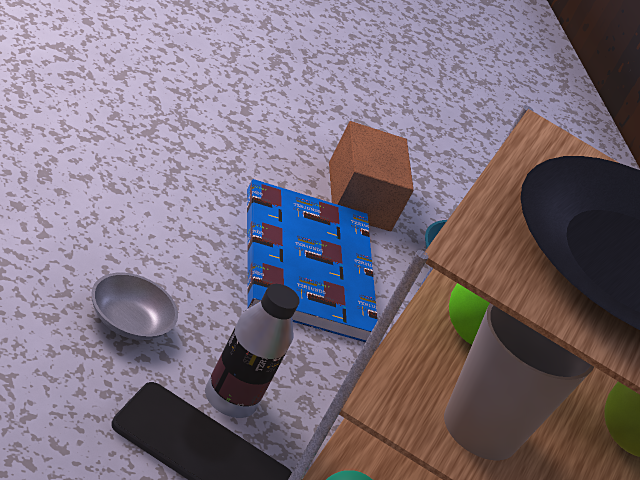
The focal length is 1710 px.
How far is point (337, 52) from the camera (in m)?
2.051
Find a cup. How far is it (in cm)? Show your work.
Pixel: (509, 387)
Endpoints: (463, 367), (546, 418)
Apparent size = sqrt((546 - 463)**2 + (418 - 367)**2) = 97 px
Real size ~ 7.3 cm
Distance = focal length * real size / apparent size = 1710 * 7.3 / 97 = 128.7 cm
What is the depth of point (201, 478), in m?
1.411
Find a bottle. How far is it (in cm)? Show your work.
Pixel: (253, 353)
Endpoints: (230, 337), (280, 362)
Apparent size = sqrt((280 - 230)**2 + (362 - 337)**2) = 56 px
Real size ~ 4.8 cm
Distance = focal length * real size / apparent size = 1710 * 4.8 / 56 = 146.6 cm
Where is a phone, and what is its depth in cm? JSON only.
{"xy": [191, 439], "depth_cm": 144.1}
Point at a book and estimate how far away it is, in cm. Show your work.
Pixel: (312, 258)
Endpoints: (247, 242), (373, 280)
Apparent size = sqrt((373 - 247)**2 + (280 - 242)**2) = 132 px
Real size ~ 13.3 cm
Distance = focal length * real size / apparent size = 1710 * 13.3 / 132 = 172.3 cm
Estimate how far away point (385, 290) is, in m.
1.724
